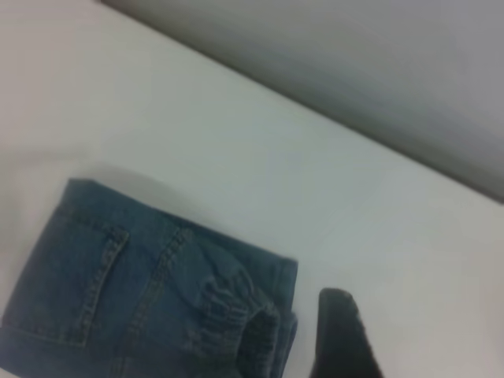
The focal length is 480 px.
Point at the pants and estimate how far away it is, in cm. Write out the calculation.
Pixel: (118, 299)
Endpoints: (19, 278), (295, 278)
Apparent span = 295 - 19 = 276 px
Physical span ~ 28.0 cm
Distance = focal length * physical span / apparent span = 480 * 28.0 / 276 = 48.7 cm
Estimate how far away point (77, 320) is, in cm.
45.0
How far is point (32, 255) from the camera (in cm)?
47.0
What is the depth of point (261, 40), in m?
0.603
